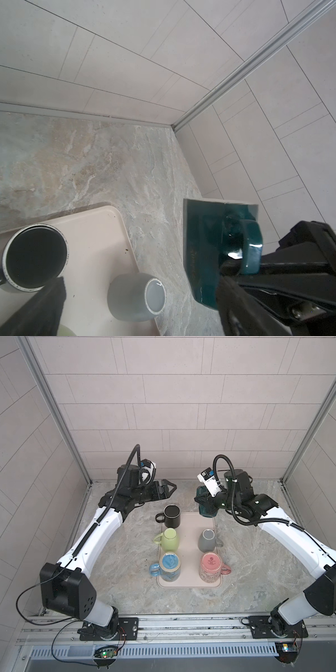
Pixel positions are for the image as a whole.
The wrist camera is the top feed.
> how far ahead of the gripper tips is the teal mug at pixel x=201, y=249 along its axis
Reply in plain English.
0.090 metres.
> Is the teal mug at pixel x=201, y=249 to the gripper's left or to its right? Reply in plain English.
Hmm, right.
